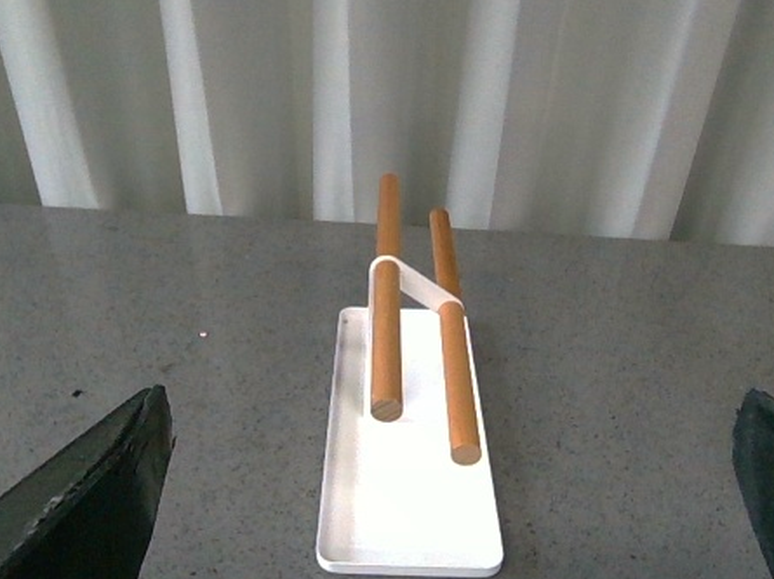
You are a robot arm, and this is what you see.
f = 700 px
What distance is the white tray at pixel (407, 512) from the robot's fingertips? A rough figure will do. About 34 cm straight-line.
